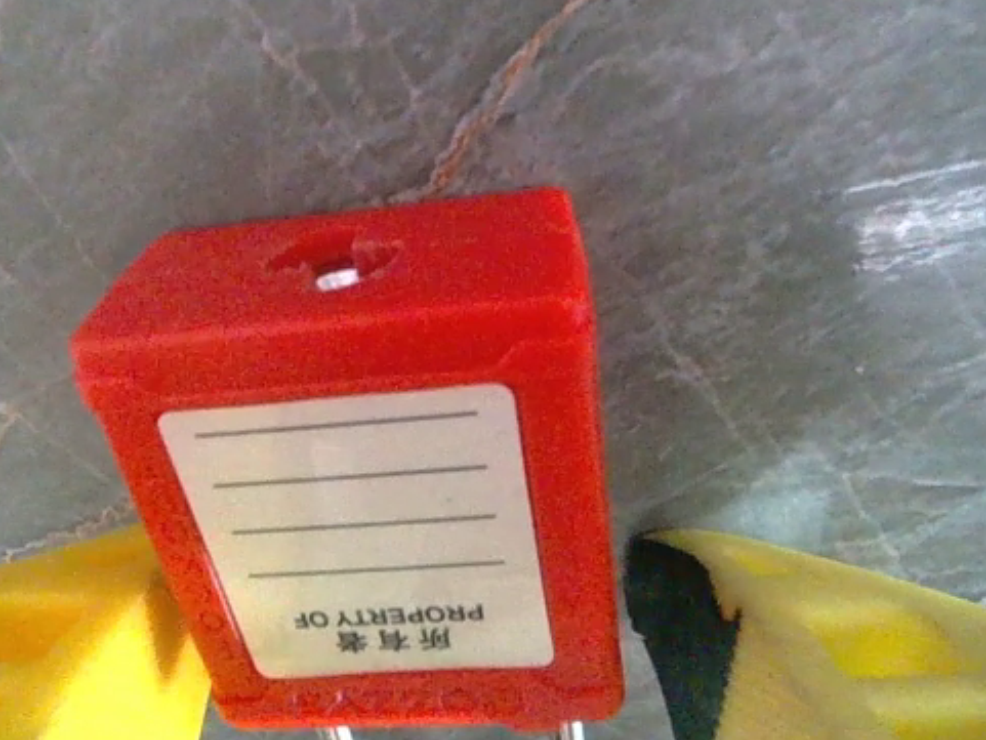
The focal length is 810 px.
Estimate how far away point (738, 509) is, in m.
0.09
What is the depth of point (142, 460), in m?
0.07
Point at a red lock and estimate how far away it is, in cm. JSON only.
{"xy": [343, 402], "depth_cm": 6.1}
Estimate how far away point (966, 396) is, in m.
0.08
